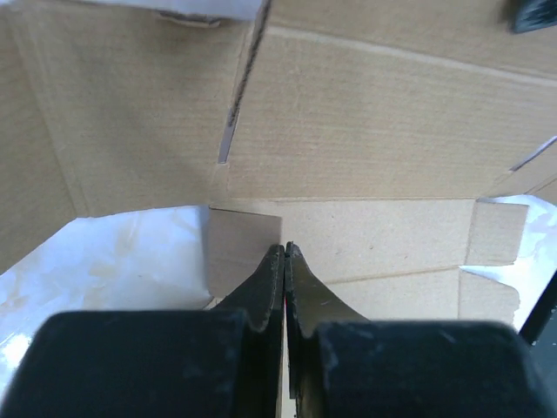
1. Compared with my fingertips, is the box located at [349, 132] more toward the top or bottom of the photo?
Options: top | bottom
top
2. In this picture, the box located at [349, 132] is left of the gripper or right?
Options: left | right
right
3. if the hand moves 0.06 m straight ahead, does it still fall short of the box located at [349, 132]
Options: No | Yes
No
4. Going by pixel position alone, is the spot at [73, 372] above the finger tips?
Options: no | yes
no
